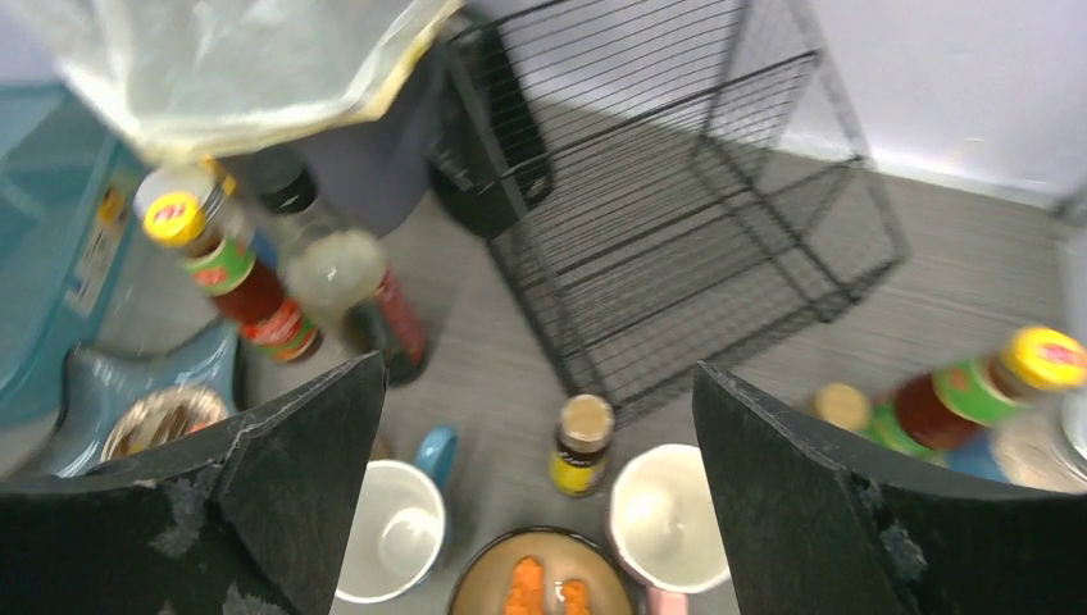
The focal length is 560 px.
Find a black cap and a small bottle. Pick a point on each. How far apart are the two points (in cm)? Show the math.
Black cap: at (281, 180), depth ≈ 27.7 cm
Small bottle: at (236, 278), depth ≈ 38.6 cm
Difference in the image plane ≈ 9.5 cm
Depth difference = 38.6 - 27.7 = 10.9 cm
Straight-line distance = √(difference in the image plane² + depth difference²) = √(9.5² + 10.9²) = 14.5 cm
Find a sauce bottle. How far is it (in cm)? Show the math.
Location: (960, 397)
Opposite edges: (958, 361), (991, 425)
Span in the image = √((991 - 958)² + (425 - 361)²) = 72 px
Physical span ≈ 4.2 cm
Distance from the camera = focal length · physical span / span in the image = 560 · 4.2 / 72 = 32.7 cm
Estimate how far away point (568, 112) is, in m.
0.648
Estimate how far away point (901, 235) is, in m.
0.555
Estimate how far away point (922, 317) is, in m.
0.512
